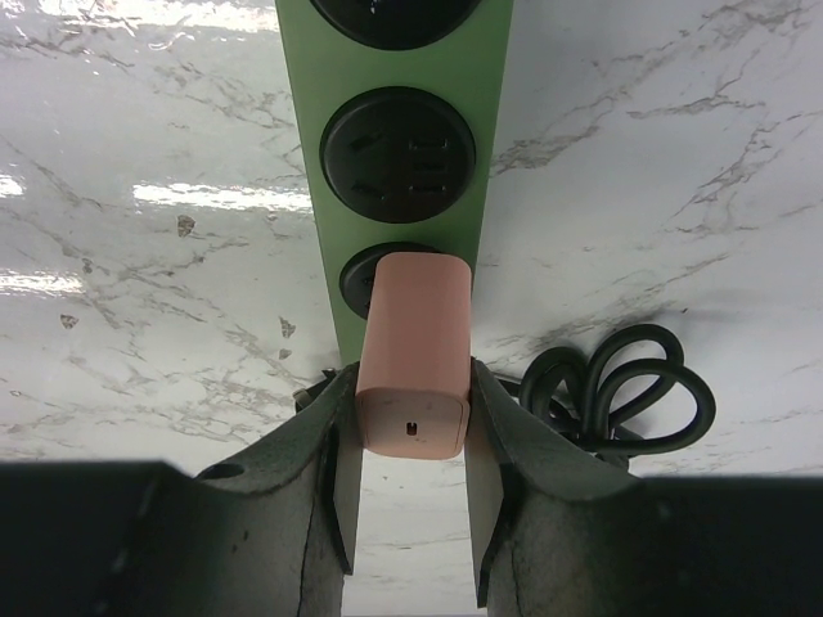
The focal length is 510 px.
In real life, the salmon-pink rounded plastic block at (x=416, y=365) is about 5.5 cm long.
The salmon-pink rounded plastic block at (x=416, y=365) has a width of 2.6 cm.
